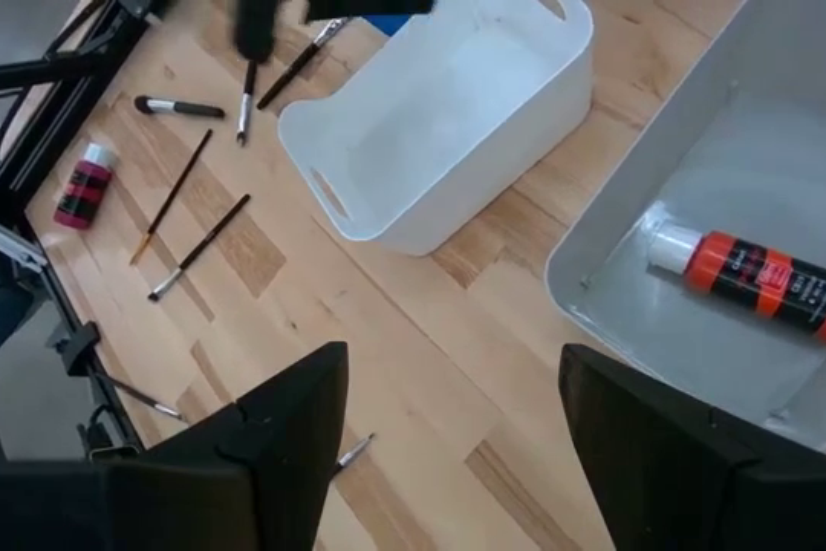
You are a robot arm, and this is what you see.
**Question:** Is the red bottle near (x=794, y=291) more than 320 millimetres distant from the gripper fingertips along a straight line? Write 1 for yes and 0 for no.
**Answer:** 0

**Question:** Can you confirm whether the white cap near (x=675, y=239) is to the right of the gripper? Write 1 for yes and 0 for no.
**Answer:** 1

